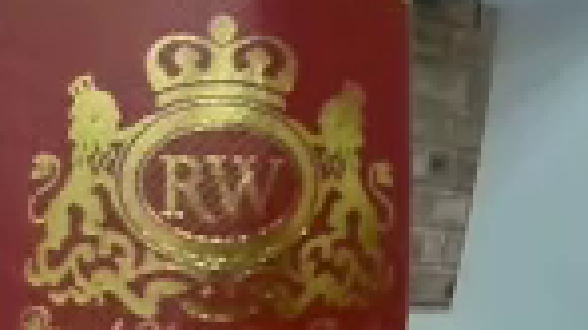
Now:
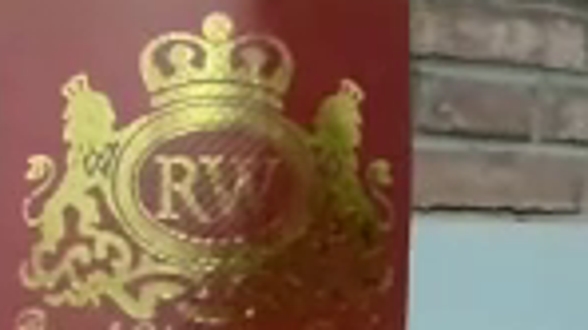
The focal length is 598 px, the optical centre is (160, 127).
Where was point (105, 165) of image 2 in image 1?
moved
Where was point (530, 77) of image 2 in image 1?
hidden
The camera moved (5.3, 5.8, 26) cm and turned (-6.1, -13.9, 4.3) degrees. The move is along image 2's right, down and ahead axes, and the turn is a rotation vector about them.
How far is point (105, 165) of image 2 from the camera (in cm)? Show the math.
In image 1: it moved, so can't triangulate
Depth by eye ≈ 6.2 cm
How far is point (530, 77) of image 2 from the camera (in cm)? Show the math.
In image 1: hidden, so can't triangulate
Depth by eye ≈ 44.3 cm
